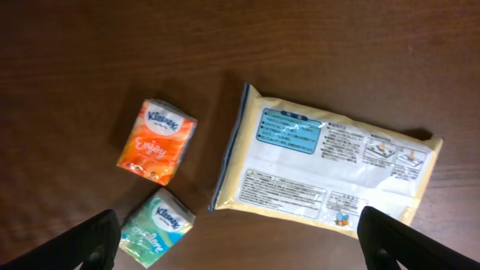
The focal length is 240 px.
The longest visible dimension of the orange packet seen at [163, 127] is 7.6 cm.
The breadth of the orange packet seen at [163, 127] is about 5.3 cm.
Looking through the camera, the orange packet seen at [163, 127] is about 23.4 cm away.
